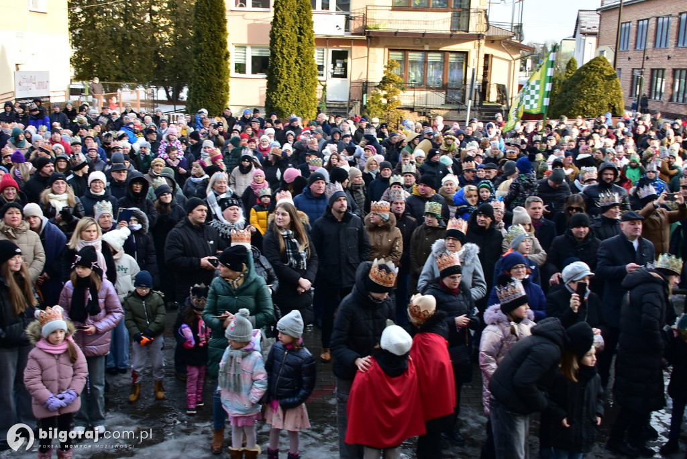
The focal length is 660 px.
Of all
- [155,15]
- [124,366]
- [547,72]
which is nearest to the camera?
[124,366]

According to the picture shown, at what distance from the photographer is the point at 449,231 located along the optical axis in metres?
6.79

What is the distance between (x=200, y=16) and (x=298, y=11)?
13.2 ft

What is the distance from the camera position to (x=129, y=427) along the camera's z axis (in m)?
6.26

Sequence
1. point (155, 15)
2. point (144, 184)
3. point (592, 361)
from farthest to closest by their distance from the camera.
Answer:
point (155, 15) → point (144, 184) → point (592, 361)

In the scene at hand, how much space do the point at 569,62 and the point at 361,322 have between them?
3247 centimetres

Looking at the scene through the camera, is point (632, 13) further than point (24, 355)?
Yes

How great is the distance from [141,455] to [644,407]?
4.55m

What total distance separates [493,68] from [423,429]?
109 ft

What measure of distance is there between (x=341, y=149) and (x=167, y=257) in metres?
8.48

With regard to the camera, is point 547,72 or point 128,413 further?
point 547,72

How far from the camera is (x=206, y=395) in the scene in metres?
6.93

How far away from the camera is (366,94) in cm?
3238

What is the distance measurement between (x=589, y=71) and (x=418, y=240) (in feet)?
76.8

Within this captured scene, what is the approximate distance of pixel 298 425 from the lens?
5.53 m

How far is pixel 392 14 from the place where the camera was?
33.3m

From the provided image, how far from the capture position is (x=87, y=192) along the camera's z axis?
898cm

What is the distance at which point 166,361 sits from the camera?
7.81 m

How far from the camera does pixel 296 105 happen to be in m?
27.3

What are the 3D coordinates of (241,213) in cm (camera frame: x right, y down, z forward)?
(-126, -20, 816)

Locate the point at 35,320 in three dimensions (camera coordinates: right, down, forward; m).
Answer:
(-2.77, 0.82, 5.91)

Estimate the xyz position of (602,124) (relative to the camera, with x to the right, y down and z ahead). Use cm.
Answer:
(912, -370, 2312)

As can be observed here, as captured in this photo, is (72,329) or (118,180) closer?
(72,329)
